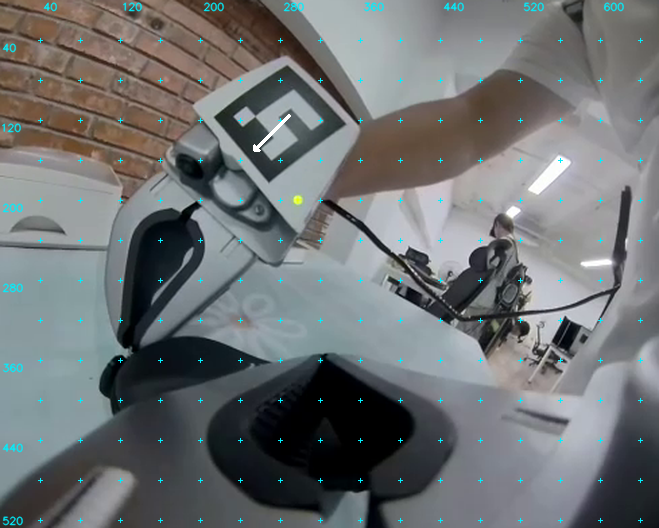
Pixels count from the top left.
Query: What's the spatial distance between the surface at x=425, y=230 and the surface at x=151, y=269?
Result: 3400 mm
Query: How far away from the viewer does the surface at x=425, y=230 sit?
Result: 3048 mm
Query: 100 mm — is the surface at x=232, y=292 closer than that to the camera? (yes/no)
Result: no
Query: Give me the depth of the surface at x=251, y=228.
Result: 128 mm
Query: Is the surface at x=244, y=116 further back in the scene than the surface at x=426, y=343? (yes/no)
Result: no
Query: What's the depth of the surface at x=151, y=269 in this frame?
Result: 123 mm
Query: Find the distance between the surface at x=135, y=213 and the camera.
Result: 107 mm
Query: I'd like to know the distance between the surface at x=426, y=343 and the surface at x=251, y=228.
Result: 415 mm
